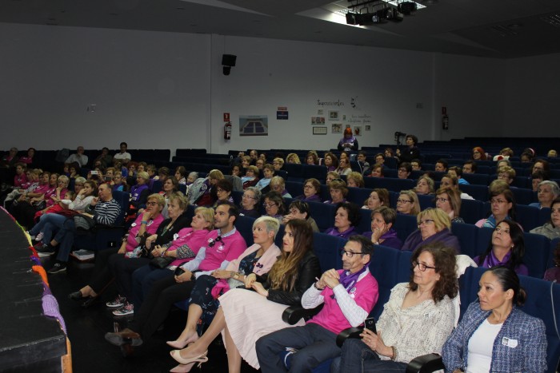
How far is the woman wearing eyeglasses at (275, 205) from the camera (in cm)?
541.8
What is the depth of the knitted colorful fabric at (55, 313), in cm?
118.6
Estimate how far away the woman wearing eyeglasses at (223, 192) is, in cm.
635.9
